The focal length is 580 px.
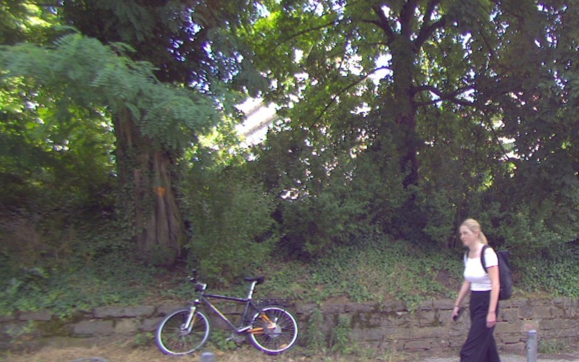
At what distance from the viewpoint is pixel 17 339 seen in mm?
7140

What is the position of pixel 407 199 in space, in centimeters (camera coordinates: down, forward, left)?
(33, 1088, -223)

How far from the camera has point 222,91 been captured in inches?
270

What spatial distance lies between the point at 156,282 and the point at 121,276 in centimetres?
50

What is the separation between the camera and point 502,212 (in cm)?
931

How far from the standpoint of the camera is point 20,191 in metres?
9.63

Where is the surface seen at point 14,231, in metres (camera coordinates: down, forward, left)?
(0.69, 8.62, 3.61)

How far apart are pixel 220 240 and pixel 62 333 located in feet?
6.74

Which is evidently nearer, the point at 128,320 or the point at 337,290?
the point at 128,320

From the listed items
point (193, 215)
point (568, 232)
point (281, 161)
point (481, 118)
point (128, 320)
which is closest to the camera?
point (128, 320)

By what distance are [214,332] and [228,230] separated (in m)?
1.32

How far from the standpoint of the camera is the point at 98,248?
8.56 meters

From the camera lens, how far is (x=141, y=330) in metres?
7.29

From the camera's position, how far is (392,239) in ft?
30.7

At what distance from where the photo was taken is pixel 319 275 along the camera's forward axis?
27.0 ft

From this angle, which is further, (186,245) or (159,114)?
(186,245)

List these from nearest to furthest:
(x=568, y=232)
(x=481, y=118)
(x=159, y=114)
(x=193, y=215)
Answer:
(x=159, y=114) < (x=193, y=215) < (x=568, y=232) < (x=481, y=118)

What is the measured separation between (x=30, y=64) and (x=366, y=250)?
5.08 meters

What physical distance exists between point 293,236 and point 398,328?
222cm

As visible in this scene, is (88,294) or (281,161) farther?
(281,161)

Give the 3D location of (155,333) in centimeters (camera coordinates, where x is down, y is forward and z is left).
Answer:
(174, 711, 154)

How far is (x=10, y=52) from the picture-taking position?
529 cm

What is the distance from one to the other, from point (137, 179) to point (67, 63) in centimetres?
326
